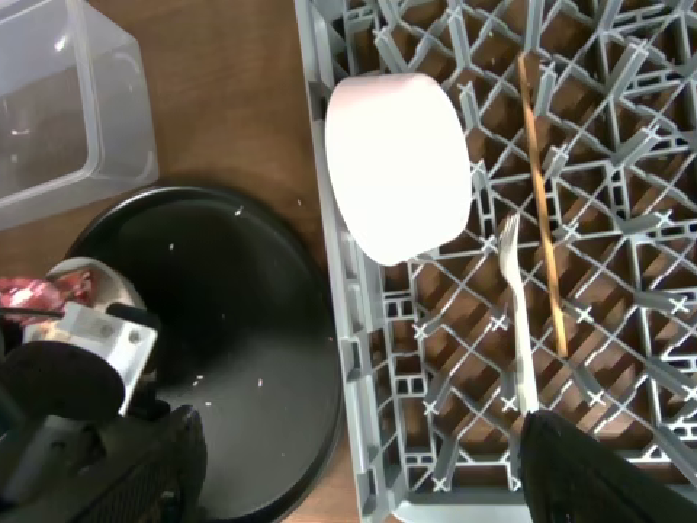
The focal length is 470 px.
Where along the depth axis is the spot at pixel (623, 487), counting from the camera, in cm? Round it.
approx. 6 centimeters
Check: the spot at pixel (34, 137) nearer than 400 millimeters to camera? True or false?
false
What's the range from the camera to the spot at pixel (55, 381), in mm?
approx. 230 millimeters
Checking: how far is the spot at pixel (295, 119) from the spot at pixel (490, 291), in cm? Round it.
approx. 25 centimeters
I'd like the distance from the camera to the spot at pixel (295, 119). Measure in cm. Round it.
approx. 46 centimeters
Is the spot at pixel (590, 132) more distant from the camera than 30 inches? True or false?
false
